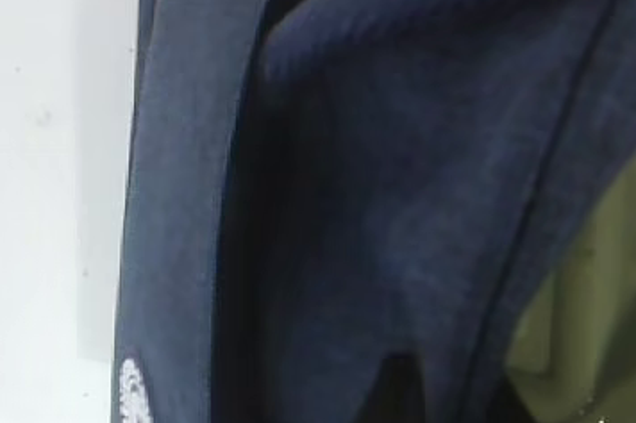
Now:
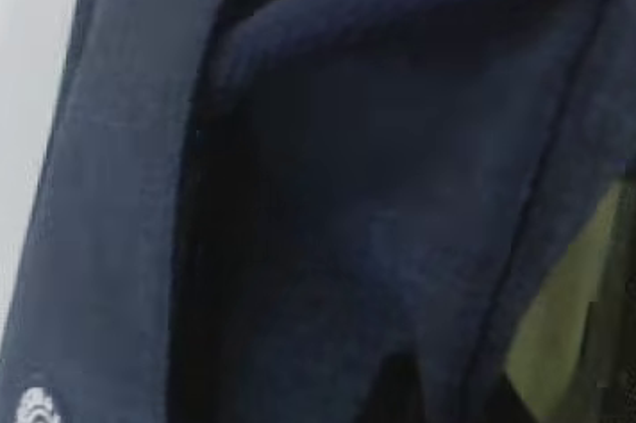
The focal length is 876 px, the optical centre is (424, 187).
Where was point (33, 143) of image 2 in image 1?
[108, 61]
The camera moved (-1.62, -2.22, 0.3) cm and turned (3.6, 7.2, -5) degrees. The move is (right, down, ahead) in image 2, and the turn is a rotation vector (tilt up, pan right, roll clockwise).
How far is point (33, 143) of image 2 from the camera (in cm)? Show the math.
In image 1: (108, 61)
Lens distortion: small
Without the rotation = (108, 61) rotated by (-3.6, -7.2, 5) degrees = (-9, 78)
Disparity in y = 78 - 143 = -65 px
Pixels from centre = 78 - 187 = -109 px
Depth = (focal length * move down - pixels from centre * move ahead) / disparity = (876 * (-2.22) - (-109) * 0.3) / (-65) = (-1944.72 - (-32.7)) / (-65) = -1912.02 / (-65) = 29.4 cm
